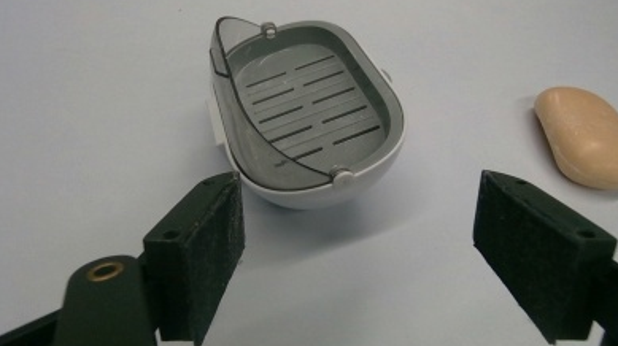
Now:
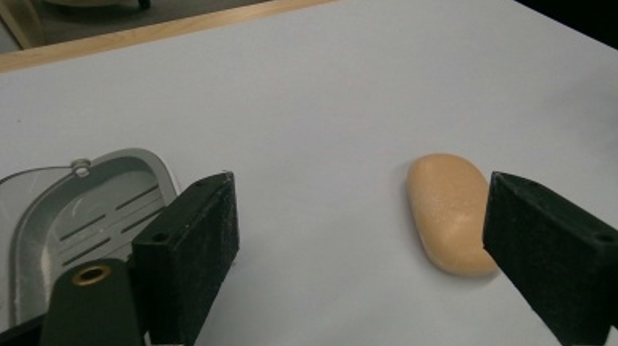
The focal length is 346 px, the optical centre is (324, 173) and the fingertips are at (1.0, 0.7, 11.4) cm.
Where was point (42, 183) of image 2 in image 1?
[235, 34]
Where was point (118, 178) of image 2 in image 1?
[295, 47]
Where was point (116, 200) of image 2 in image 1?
[295, 63]
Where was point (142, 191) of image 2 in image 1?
[318, 58]
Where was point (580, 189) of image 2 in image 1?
out of view
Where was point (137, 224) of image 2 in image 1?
[316, 81]
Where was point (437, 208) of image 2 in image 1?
[570, 128]
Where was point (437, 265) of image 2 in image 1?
[569, 177]
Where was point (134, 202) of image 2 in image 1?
[311, 65]
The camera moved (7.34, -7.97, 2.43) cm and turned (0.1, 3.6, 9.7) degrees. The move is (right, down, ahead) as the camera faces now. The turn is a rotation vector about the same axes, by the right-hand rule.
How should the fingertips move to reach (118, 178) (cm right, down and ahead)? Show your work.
In image 1: (295, 47)
Lens distortion: small
Without the rotation = (295, 47) rotated by (-0.1, -3.6, -9.7) degrees = (252, 55)
Parallax in x = 252 - 118 = 134 px
Pixels from centre = 252 - 324 = -72 px
Depth = (focal length * move right - pixels from centre * move ahead) / parallax = (346 * 7.34 - (-72) * 2.43) / 134 = (2539.64 - (-174.96)) / 134 = 2714.6 / 134 = 20.3 cm
Right of the camera = (x - centre x) * depth / focal length = (118 - 324) * 20.3 / 346 = -12.1 cm
Down from the camera = (y - centre y) * depth / focal length = (178 - 173) * 20.3 / 346 = 0.3 cm
From the fingertips = (right, down, depth) - fingertips = (-12.1, 0.3, 20.3) - (1.0, 0.7, 11.4) = (-13.1, -0.4, 8.9) cm
Between the fingers? no
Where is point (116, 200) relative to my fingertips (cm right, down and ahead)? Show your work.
In image 1: (295, 63)
Lens distortion: small
Without the rotation = (295, 63) rotated by (-0.1, -3.6, -9.7) degrees = (255, 71)
Parallax in x = 255 - 116 = 139 px
Pixels from centre = 255 - 324 = -69 px
Depth = (focal length * move right - pixels from centre * move ahead) / parallax = (346 * 7.34 - (-69) * 2.43) / 139 = (2539.64 - (-167.67)) / 139 = 2707.31 / 139 = 19.5 cm
Right of the camera = (x - centre x) * depth / focal length = (116 - 324) * 19.5 / 346 = -11.7 cm
Down from the camera = (y - centre y) * depth / focal length = (200 - 173) * 19.5 / 346 = 1.5 cm
From the fingertips = (right, down, depth) - fingertips = (-11.7, 1.5, 19.5) - (1.0, 0.7, 11.4) = (-12.7, 0.8, 8.1) cm
Between the fingers? no
